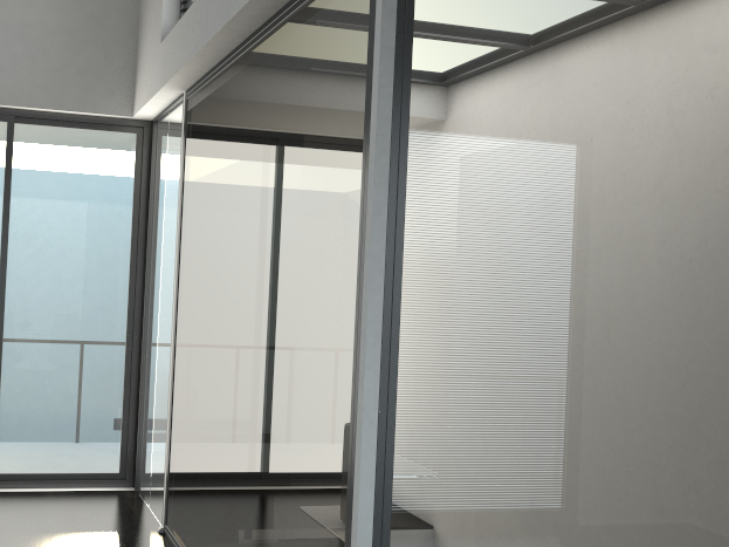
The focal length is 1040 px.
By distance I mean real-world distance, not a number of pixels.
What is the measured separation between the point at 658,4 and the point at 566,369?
1261 millimetres

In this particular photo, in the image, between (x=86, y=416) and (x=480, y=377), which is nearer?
(x=480, y=377)

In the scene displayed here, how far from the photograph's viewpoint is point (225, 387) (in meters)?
4.94

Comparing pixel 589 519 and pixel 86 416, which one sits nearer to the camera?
pixel 589 519

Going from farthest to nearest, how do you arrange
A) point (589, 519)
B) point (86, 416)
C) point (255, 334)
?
point (86, 416) > point (255, 334) > point (589, 519)

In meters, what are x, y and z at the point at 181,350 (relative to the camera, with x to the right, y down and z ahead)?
(-1.07, 0.45, 6.01)

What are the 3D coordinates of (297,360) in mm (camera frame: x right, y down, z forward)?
(-249, 322, 3860)

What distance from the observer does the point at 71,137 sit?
24.2 ft

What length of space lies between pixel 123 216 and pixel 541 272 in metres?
4.75

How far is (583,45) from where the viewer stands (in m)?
3.46

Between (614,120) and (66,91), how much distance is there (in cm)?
483

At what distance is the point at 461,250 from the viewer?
331 cm

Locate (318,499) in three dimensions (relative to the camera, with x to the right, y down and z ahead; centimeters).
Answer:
(-16, 77, 355)

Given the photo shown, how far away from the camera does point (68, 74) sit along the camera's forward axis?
7.25 meters

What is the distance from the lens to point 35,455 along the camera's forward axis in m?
7.31

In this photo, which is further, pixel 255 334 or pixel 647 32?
pixel 255 334

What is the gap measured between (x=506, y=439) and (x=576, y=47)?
1.29 m

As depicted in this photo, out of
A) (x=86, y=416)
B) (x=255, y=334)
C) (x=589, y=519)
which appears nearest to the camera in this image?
(x=589, y=519)

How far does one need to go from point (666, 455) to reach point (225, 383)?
2.16 metres

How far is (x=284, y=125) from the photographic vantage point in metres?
4.18

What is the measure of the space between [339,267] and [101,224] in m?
4.41

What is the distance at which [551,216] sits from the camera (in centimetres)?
342

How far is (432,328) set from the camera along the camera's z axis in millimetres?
3272
